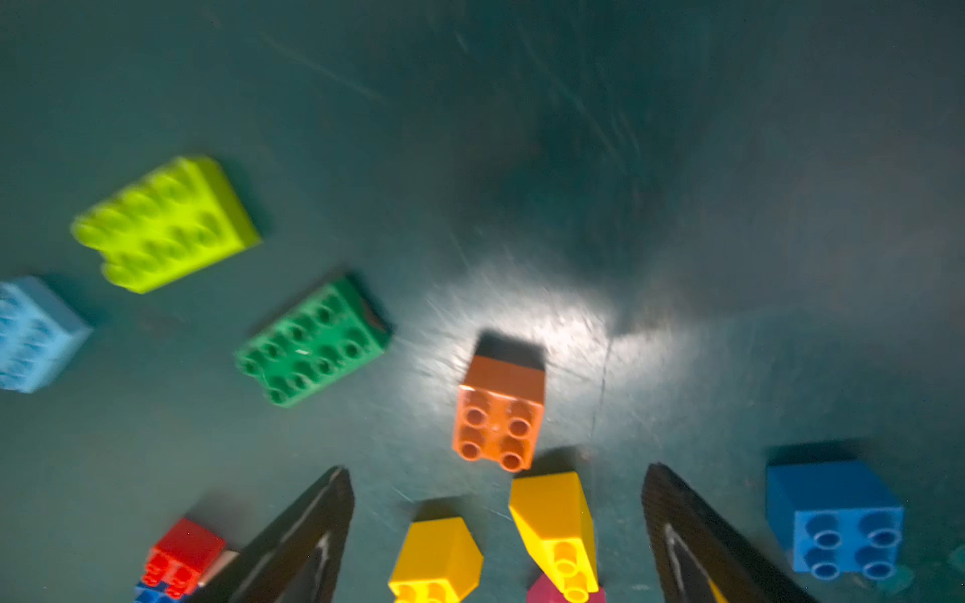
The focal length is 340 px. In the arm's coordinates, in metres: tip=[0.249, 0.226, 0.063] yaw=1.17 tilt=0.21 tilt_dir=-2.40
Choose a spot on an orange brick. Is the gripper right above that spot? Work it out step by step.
Orange brick: pixel (498, 418)
Going straight down, the gripper lands at: (508, 404)
Error right in the picture: about -0.004 m
Error up in the picture: about -0.007 m
Picture right, in the arm's axes = (cos(yaw), sin(yaw)) = (cos(1.17), sin(1.17)) = (0.390, 0.921)
Picture up, in the arm's axes = (-sin(yaw), cos(yaw)) = (-0.921, 0.390)
Move = error right * picture right + error up * picture up = -0.004 * (0.390, 0.921) + (-0.007) * (-0.921, 0.390) = (0.005, -0.006) m
Target = tip + move = (0.249, 0.226) + (0.005, -0.006) = (0.254, 0.220) m
Length of the move = sqrt(0.005^2 + (-0.006)^2) = 0.008 m
Lined up (within 0.02 m)? 0.008 < 0.02, so yes
